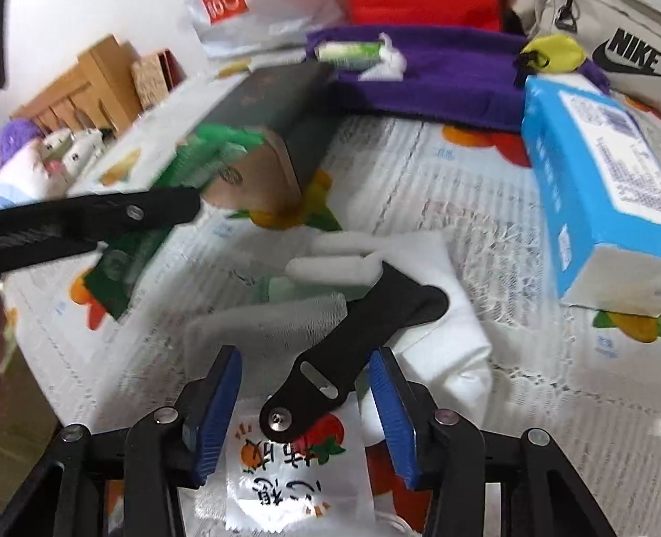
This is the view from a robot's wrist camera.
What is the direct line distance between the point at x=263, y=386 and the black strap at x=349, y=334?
46 mm.
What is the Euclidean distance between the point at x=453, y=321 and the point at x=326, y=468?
79 mm.
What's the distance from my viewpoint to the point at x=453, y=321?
127 mm.
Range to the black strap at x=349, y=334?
134 mm.
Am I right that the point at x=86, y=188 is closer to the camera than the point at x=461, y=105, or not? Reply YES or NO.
NO.
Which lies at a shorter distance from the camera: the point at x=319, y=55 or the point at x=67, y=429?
The point at x=67, y=429.
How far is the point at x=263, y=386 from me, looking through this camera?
137 mm.
